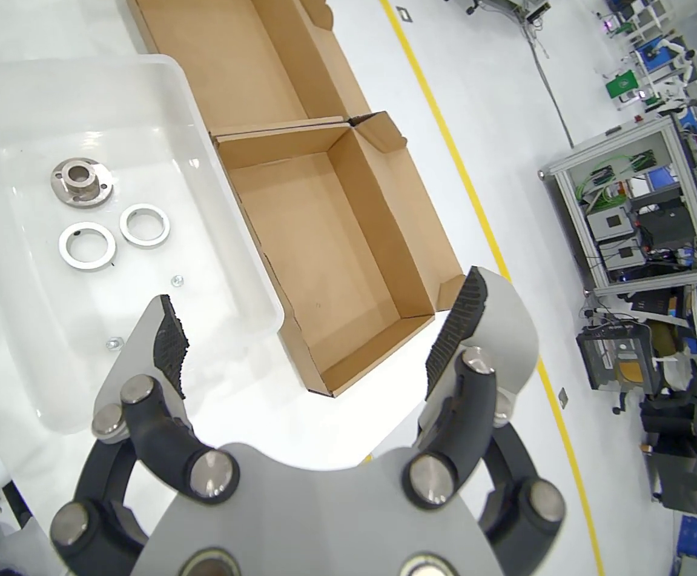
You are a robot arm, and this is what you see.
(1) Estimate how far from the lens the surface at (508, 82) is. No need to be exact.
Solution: 103 inches
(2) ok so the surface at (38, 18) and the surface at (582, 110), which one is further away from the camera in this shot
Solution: the surface at (582, 110)
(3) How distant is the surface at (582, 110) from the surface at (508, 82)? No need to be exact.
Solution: 68 inches
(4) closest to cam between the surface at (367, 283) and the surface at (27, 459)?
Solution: the surface at (27, 459)
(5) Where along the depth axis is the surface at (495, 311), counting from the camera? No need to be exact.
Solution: 4 inches
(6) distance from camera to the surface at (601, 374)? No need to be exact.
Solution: 97 inches
